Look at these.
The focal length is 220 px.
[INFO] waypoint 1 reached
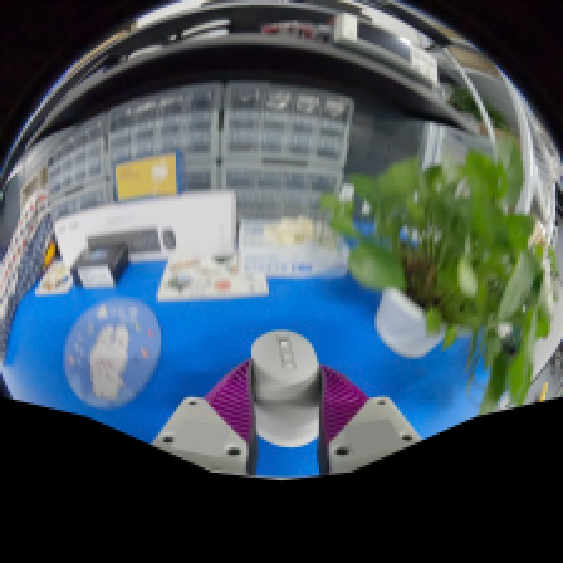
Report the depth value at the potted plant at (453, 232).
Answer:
~6.7 inches.
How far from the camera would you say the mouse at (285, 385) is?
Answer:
~4.7 inches.
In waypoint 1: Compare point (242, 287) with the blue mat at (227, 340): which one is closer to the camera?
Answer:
The blue mat at (227, 340).
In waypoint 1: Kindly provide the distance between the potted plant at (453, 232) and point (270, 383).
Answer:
~8.6 inches.
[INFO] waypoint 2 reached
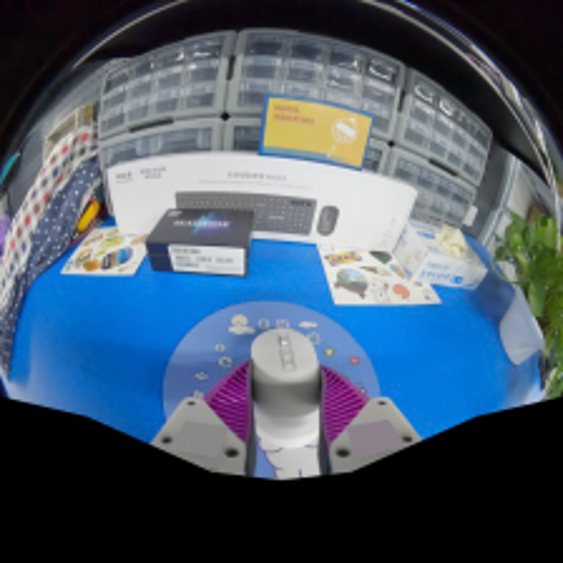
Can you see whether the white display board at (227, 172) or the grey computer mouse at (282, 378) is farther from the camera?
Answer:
The white display board.
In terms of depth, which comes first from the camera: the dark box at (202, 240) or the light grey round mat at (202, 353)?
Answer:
The light grey round mat.
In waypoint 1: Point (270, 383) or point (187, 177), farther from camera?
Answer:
Point (187, 177).
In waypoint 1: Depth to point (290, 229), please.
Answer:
~15.9 inches.
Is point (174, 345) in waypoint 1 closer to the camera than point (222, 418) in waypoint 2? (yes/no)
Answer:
No.
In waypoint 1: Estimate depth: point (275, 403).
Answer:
~4.9 inches.
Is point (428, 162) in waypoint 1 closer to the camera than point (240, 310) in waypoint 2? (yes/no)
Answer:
No.
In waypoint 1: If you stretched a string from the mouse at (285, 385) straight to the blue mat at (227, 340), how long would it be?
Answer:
~8.1 inches.
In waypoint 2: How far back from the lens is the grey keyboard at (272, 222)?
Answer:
~13.3 inches.
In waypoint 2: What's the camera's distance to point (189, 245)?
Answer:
~10.0 inches.
